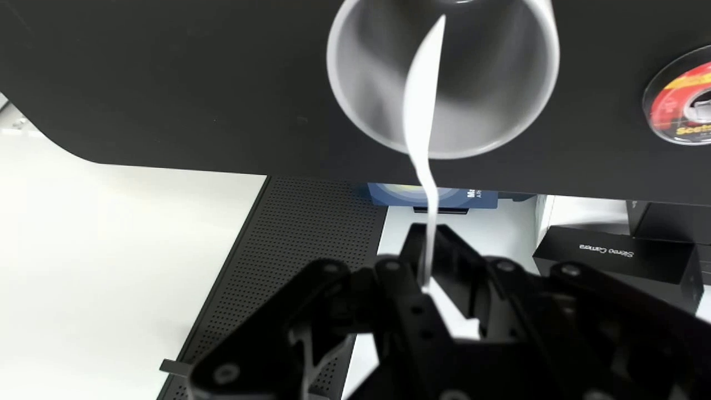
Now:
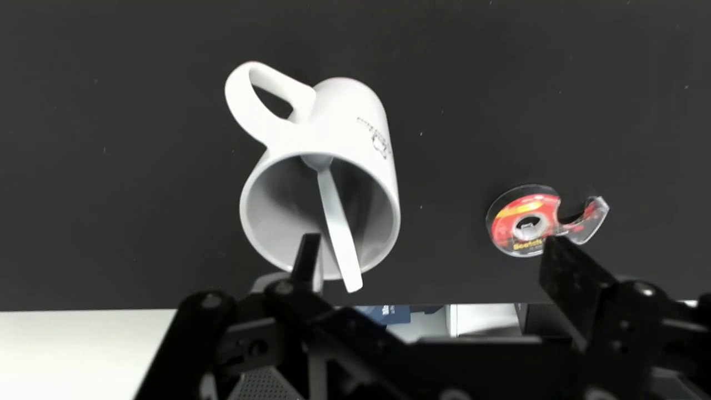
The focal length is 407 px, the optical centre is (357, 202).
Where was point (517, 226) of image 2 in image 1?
[692, 103]
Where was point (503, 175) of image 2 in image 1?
[693, 24]
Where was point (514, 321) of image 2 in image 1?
[622, 218]
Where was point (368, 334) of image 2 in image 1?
on the gripper
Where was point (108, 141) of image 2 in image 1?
out of view
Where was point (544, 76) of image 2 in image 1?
out of view
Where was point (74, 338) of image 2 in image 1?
[175, 193]
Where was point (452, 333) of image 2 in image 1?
[542, 225]
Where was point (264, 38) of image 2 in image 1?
out of view
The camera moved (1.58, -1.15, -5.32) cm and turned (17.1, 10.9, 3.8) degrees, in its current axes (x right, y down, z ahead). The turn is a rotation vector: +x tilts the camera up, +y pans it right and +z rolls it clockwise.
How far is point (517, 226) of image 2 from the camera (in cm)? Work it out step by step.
Same point in image 1: (692, 103)
Lens distortion: small
Corrected for the turn = (692, 103) rotated by (-17.1, -10.9, -3.8) degrees = (569, 215)
Disparity in x = 569 - 517 = 52 px
Pixels from centre = 569 - 357 = 212 px
Depth = (focal length * move right - pixels from centre * move ahead) / disparity = (407 * 1.58 - 212 * (-5.32)) / 52 = (643.06 - (-1127.84)) / 52 = 1770.9 / 52 = 34.1 cm
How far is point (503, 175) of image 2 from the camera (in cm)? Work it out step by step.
Same point in image 1: (693, 24)
Lens distortion: small
Corrected for the turn = (693, 24) rotated by (-17.1, -10.9, -3.8) degrees = (554, 152)
Disparity in x = 554 - 503 = 51 px
Pixels from centre = 554 - 357 = 197 px
Depth = (focal length * move right - pixels from centre * move ahead) / disparity = (407 * 1.58 - 197 * (-5.32)) / 51 = (643.06 - (-1048.04)) / 51 = 1691.1 / 51 = 33.2 cm
